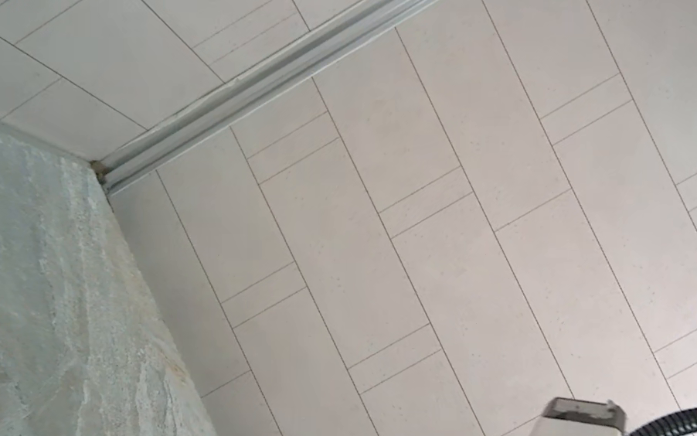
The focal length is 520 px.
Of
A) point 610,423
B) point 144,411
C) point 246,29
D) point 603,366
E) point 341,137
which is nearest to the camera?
point 610,423

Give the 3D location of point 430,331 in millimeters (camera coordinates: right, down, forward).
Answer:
(114, 148, 697)

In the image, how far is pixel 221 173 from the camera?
0.804 meters

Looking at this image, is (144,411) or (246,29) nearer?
(144,411)

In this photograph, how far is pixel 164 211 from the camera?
81.3 cm

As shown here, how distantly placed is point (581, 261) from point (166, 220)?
1.922ft

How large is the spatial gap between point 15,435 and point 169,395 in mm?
205

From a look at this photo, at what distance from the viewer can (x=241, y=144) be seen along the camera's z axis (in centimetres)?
80.5

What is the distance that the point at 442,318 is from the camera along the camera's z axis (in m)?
0.696

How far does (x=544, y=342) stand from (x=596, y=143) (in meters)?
0.263

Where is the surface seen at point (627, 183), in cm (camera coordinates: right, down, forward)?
(37.9, -4.5, 67.1)

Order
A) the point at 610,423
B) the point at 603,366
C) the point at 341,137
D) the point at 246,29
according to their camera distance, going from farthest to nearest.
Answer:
the point at 341,137
the point at 246,29
the point at 603,366
the point at 610,423

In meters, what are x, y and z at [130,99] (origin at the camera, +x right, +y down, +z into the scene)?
(-0.258, -0.125, 0.743)

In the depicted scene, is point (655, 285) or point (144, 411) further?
point (655, 285)

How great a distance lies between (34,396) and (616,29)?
0.768 m

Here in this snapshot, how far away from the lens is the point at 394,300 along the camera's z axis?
2.352ft

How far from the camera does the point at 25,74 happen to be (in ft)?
2.129

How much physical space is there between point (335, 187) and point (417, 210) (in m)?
0.119

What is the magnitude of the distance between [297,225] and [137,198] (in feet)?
0.767

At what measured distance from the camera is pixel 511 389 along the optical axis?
0.656m

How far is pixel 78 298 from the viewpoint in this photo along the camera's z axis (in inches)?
23.20

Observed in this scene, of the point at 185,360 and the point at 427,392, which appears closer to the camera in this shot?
the point at 427,392

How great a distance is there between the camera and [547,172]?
699 millimetres
